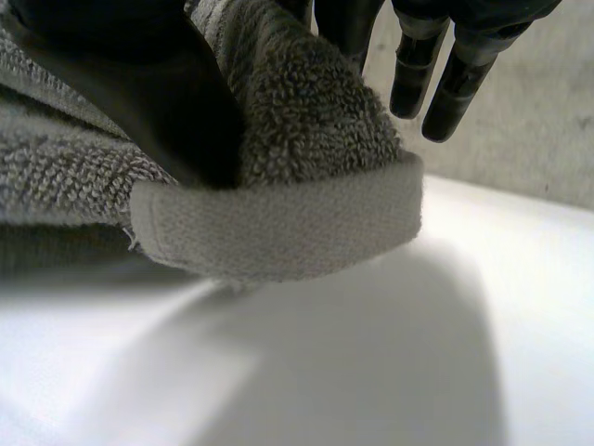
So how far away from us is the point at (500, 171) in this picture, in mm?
I'd estimate 506 millimetres.

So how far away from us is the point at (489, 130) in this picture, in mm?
I'd estimate 500 millimetres.

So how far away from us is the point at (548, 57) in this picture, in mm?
I'd estimate 455 millimetres.

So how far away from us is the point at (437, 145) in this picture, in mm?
I'd estimate 532 millimetres.

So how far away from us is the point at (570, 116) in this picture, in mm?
I'd estimate 459 millimetres.

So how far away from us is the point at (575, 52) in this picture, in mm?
I'd estimate 442 millimetres.

